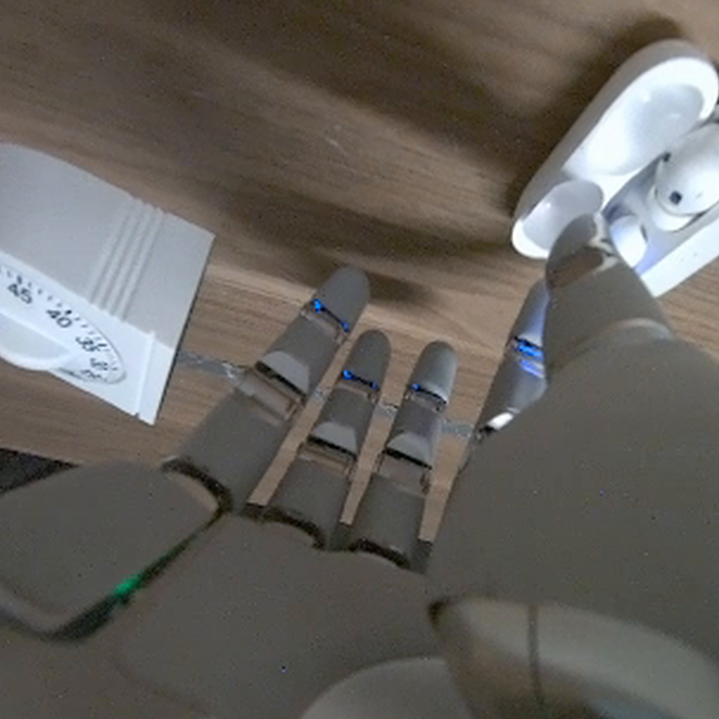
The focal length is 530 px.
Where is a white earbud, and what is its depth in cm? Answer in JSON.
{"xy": [698, 169], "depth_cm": 11.9}
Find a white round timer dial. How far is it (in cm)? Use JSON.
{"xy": [39, 335], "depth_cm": 18.1}
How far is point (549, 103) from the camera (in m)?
0.131
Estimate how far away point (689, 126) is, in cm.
11.8
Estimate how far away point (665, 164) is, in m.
0.125
